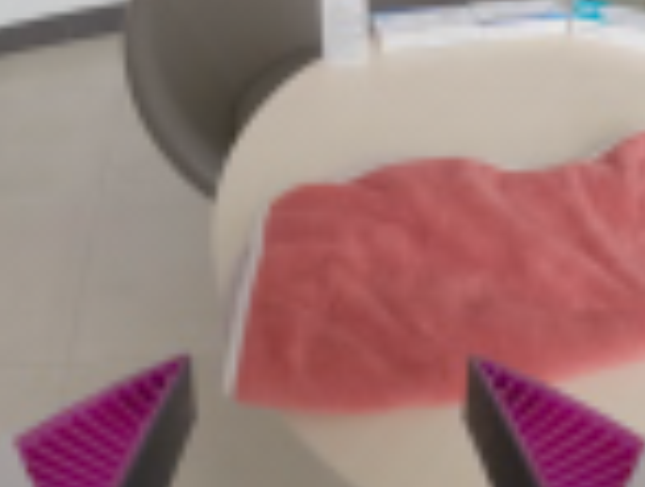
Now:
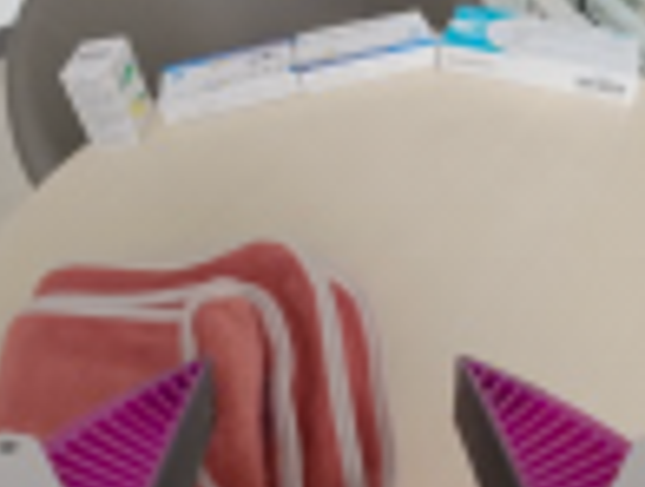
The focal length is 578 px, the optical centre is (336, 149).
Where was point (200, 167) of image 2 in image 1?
[425, 77]
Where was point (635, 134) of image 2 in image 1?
out of view
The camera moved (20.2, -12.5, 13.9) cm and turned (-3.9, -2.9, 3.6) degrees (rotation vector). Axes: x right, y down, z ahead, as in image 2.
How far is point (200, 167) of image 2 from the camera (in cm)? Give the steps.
Match in image 1: (425, 77)
Lens distortion: small
With the camera's turn undone = (425, 77) rotated by (3.9, 2.9, -3.6) degrees = (450, 29)
Shift in x = 450 - 200 = 250 px
Pixels from centre = 450 - 336 = 114 px
Depth = (focal length * move right - pixels from centre * move ahead) / shift = (578 * 20.2 - 114 * 13.9) / 250 = (11675.6 - 1584.6) / 250 = 10091 / 250 = 40.4 cm
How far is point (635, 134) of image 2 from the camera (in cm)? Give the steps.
Match in image 1: out of view, so can't triangulate
Depth by eye: about 36.1 cm
